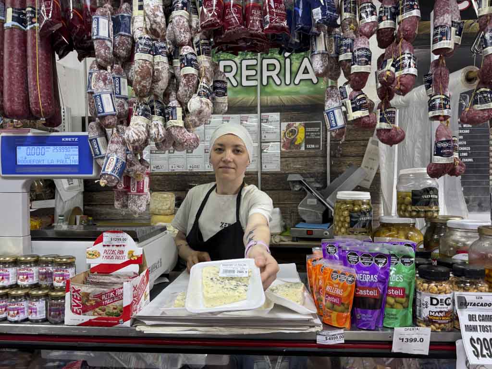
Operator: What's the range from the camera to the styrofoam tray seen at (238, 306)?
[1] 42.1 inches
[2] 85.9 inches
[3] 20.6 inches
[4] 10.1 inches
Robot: [1]
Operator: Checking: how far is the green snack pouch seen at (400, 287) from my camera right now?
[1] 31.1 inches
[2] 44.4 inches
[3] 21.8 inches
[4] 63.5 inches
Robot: [2]
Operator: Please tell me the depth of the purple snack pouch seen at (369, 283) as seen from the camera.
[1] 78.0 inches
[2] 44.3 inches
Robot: [2]
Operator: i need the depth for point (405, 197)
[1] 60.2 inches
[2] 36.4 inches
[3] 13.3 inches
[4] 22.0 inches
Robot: [1]
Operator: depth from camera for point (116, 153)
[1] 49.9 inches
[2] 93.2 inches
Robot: [1]
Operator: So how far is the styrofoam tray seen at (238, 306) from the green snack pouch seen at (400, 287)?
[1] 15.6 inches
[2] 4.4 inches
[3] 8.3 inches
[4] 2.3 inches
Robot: [1]
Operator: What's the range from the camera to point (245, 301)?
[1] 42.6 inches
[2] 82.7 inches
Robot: [1]
